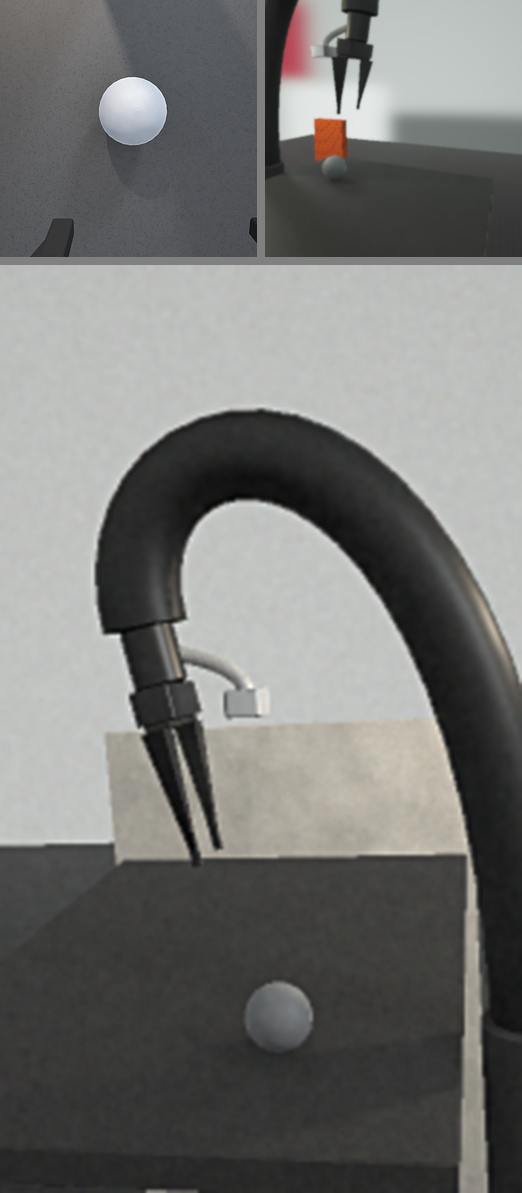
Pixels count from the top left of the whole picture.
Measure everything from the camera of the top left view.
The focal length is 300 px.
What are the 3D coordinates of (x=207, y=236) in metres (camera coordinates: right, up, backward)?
(0.075, -0.103, -0.289)

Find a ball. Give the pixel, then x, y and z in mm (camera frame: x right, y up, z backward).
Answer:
(133, 111), at (3, 13, -224)

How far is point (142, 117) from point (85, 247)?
0.14 meters

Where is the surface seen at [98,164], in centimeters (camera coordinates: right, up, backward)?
(-2.8, -3.3, -27.7)

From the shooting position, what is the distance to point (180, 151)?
0.29 m

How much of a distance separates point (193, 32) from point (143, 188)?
155mm

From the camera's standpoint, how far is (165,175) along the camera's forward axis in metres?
0.28

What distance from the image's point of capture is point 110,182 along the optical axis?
0.912ft

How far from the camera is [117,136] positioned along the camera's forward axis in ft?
0.78

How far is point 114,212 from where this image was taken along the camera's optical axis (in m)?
0.28

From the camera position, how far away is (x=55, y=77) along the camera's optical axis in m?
0.27

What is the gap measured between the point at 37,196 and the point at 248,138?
0.679 ft

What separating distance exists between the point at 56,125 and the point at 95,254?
0.407 feet

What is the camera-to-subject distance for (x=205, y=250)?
28.9cm

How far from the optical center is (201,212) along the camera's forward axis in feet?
0.95
